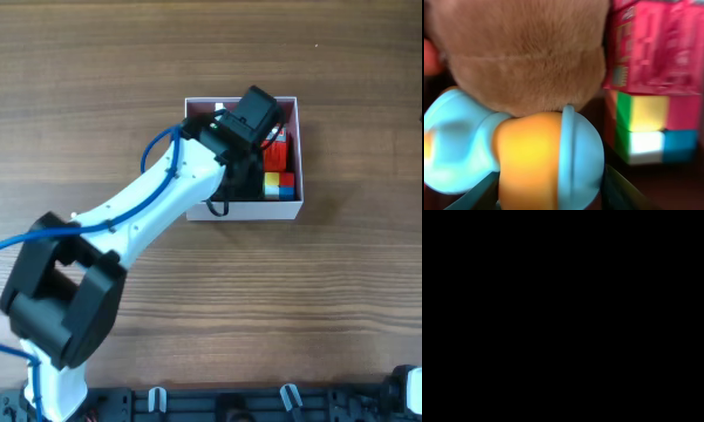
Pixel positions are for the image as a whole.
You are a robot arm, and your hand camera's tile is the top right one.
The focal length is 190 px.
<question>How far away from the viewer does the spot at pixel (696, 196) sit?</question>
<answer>I'd say 121 mm.</answer>
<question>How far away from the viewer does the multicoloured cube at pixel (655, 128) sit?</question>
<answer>I'd say 127 mm.</answer>
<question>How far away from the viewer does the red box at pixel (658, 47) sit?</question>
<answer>I'd say 101 mm.</answer>
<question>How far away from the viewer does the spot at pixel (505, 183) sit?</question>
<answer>I'd say 75 mm.</answer>
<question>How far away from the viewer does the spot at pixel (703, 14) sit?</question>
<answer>I'd say 102 mm.</answer>
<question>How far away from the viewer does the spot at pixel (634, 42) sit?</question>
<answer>I'd say 99 mm.</answer>
